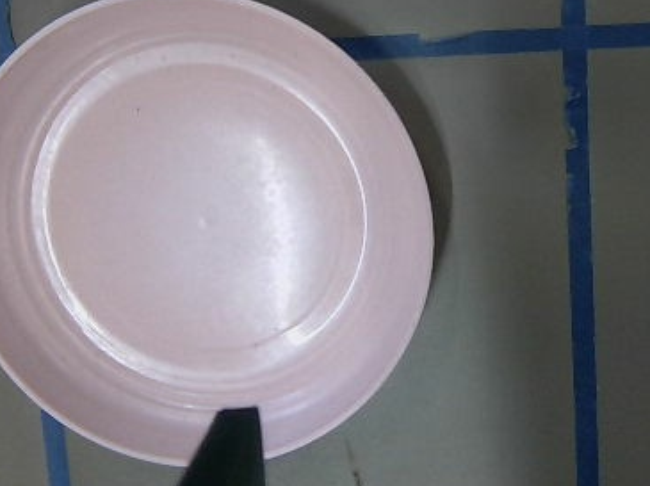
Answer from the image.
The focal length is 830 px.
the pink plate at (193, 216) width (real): 20.4 cm.
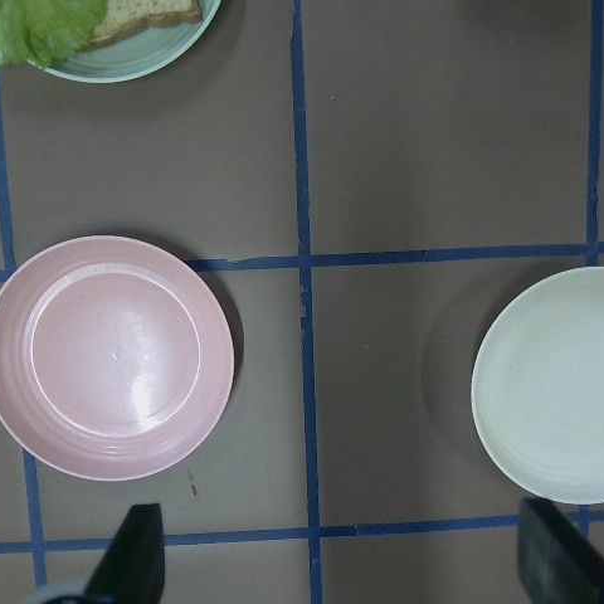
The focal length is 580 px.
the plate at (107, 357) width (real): 20.3 cm.
